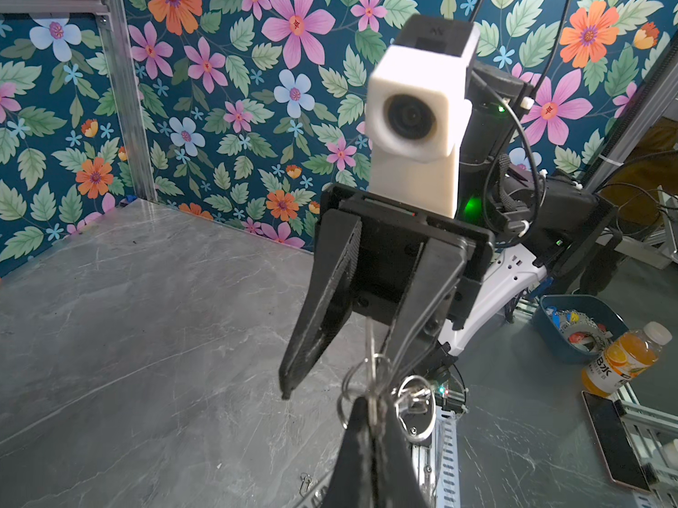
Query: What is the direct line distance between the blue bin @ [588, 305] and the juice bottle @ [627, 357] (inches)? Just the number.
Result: 9.5
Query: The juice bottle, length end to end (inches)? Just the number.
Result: 7.9
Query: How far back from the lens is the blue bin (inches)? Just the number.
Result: 32.7
